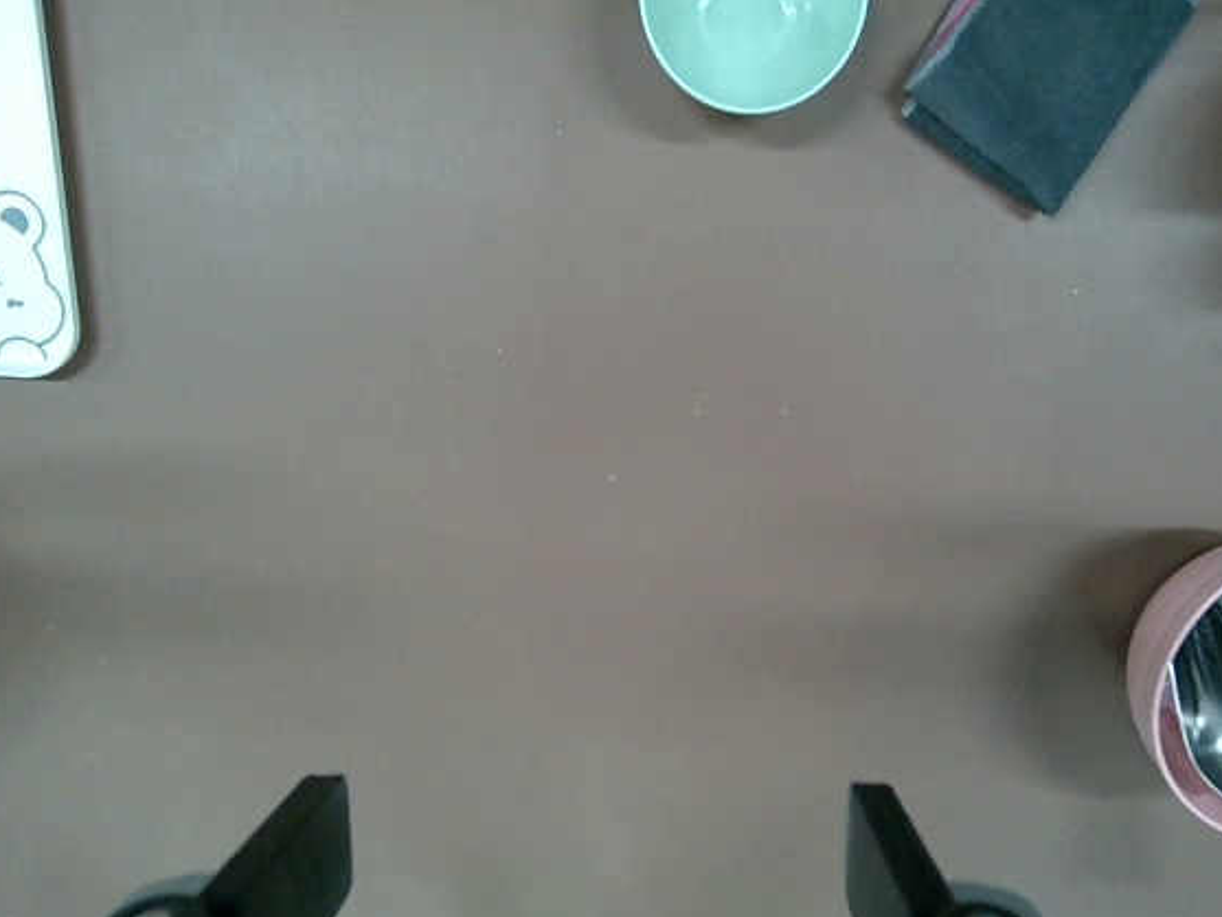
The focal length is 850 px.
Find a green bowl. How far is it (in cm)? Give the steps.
Pixel: (753, 31)
Opposite edges: (648, 39), (858, 39)
Apparent size = 858 - 648 = 210 px
Physical size ~ 11.3 cm
Depth = focal length * physical size / apparent size = 850 * 11.3 / 210 = 45.7 cm
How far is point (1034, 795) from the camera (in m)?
0.604
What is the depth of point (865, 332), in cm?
52.9
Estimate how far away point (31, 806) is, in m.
0.604
